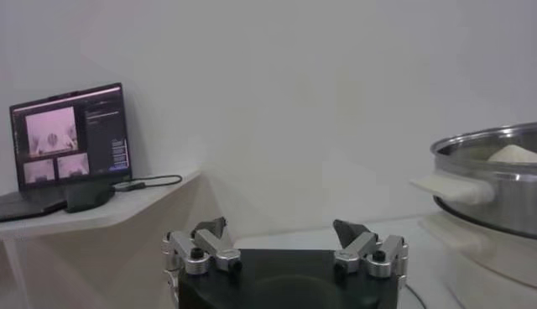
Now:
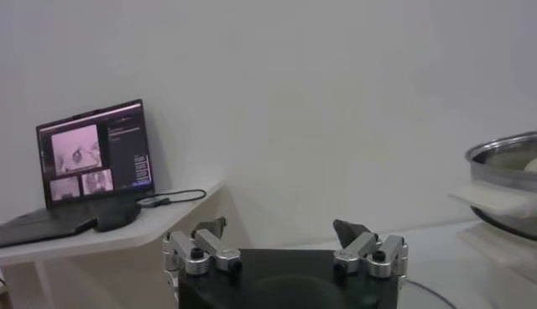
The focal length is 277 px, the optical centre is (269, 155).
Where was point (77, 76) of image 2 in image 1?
[54, 56]
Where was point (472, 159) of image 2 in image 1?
[437, 151]
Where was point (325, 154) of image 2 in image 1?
[303, 145]
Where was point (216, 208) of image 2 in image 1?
[194, 195]
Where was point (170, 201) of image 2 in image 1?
[145, 186]
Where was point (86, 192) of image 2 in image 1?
[61, 176]
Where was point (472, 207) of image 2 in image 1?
[434, 197]
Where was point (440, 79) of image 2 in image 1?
[417, 76]
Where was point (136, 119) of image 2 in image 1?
[115, 103]
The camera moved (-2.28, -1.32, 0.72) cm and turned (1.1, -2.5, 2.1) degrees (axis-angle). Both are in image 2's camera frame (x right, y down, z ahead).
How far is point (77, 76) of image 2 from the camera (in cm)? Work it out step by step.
In image 1: (54, 56)
Lens distortion: small
Without the rotation = (54, 56) rotated by (-1.1, 2.5, -2.1) degrees = (71, 72)
Disparity in x = 71 − 77 = -6 px, too small to triangulate
Depth ≈ 80.5 cm
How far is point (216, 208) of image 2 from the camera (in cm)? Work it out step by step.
In image 1: (194, 195)
Lens distortion: small
Without the rotation = (194, 195) rotated by (-1.1, 2.5, -2.1) degrees = (208, 202)
Disparity in x = 208 − 216 = -8 px, too small to triangulate
Depth ≈ 76.5 cm
